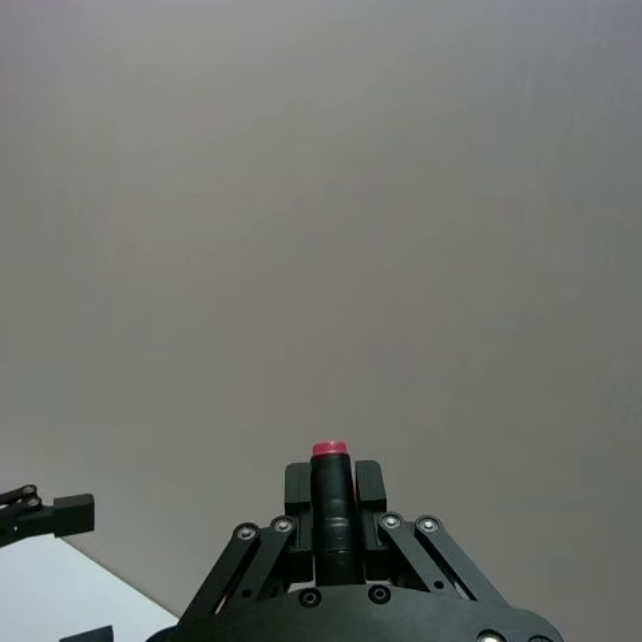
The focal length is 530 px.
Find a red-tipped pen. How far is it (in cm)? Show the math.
Pixel: (325, 507)
Edges: (312, 515), (359, 512)
Apparent size = √((359 − 312)² + (515 − 512)²) = 47 px
Real size ≈ 1.3 cm
Distance = focal length × real size ÷ apparent size = 530 × 1.3 ÷ 47 = 14.7 cm
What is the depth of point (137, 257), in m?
0.48
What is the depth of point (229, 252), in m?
0.42
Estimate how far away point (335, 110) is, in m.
0.36
